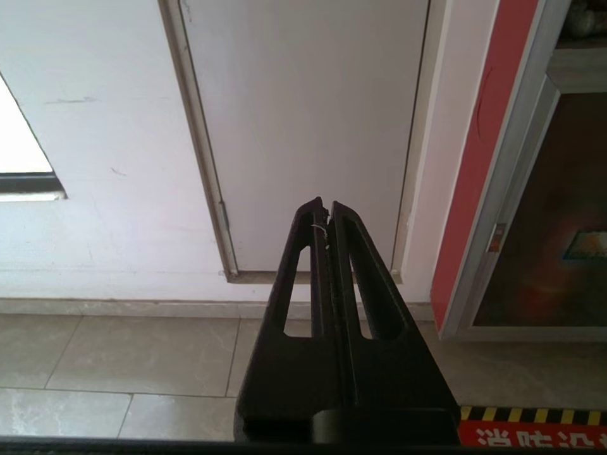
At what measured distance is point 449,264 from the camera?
110.2 centimetres

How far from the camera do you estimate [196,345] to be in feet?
4.518

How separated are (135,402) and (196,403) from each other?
0.194 m

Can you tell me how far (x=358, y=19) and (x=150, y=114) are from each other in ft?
1.684

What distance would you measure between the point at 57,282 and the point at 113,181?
551 millimetres

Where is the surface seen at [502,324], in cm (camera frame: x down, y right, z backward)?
(26.5, 54.4, -113.4)

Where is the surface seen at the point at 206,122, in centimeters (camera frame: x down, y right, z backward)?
(-25.8, -24.0, -100.5)

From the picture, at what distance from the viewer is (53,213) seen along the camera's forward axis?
3.881ft

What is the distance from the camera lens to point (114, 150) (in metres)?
1.031

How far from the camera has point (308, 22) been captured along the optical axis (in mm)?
852

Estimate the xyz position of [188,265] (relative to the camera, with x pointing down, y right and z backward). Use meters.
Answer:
(0.122, -0.370, -1.304)

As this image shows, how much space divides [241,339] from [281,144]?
703mm

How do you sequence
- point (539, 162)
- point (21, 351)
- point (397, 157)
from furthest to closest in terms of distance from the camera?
point (21, 351) → point (397, 157) → point (539, 162)

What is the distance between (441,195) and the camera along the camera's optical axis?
1.080m

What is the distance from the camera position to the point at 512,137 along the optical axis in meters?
0.766

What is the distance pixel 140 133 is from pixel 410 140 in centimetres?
66.4

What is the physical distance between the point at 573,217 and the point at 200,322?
3.772 ft

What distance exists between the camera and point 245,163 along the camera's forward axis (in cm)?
108.1

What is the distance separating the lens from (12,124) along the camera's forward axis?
107.2 centimetres

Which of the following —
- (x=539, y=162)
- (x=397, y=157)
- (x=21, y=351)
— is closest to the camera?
(x=539, y=162)

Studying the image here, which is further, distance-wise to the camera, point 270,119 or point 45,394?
point 45,394

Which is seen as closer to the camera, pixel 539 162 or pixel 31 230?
pixel 539 162

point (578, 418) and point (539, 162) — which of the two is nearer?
point (539, 162)
